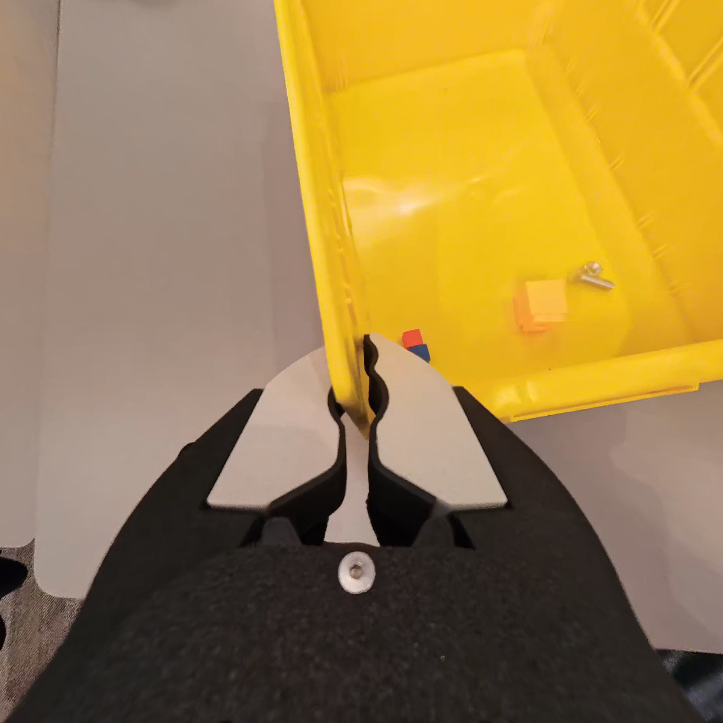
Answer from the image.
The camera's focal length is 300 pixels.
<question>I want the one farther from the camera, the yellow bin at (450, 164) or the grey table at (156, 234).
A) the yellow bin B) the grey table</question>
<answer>B) the grey table</answer>
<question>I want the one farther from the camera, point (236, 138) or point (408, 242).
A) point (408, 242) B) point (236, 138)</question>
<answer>B) point (236, 138)</answer>
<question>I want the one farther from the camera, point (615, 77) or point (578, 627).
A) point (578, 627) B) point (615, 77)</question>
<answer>B) point (615, 77)</answer>
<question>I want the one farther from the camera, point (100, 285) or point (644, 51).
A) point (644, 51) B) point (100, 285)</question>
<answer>B) point (100, 285)</answer>
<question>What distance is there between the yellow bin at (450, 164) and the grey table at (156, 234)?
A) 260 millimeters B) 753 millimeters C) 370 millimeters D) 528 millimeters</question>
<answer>A) 260 millimeters</answer>
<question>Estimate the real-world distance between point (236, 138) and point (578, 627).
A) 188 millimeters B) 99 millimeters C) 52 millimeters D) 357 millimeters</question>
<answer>D) 357 millimeters</answer>
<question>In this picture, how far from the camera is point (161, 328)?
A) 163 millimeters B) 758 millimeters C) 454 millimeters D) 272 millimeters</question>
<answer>D) 272 millimeters</answer>
